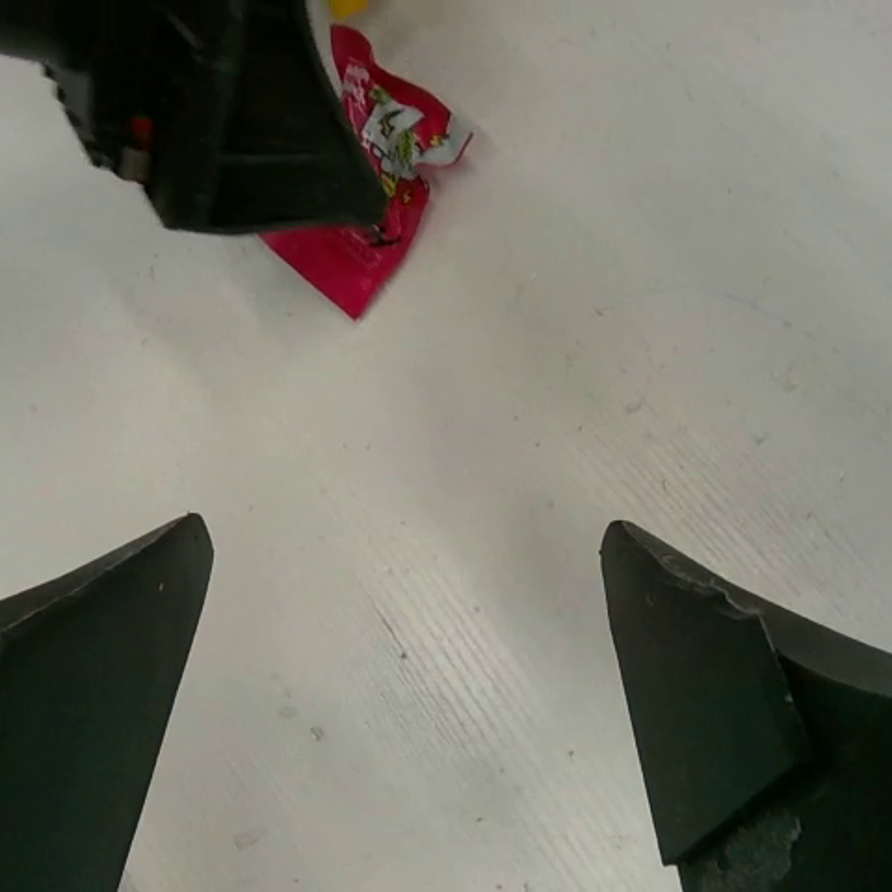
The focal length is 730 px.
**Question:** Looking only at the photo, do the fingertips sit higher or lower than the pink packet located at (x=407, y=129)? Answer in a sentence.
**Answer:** The fingertips are lower in the photo.

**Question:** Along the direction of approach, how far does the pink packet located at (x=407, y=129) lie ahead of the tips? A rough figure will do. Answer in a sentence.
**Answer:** The forward offset of the pink packet located at (x=407, y=129) from the gripper's fingertips along the approach axis is 20 centimetres.

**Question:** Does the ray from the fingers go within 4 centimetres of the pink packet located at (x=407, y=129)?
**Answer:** yes

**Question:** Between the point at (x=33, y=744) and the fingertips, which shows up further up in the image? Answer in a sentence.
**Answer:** In the image, the fingertips appear further up.

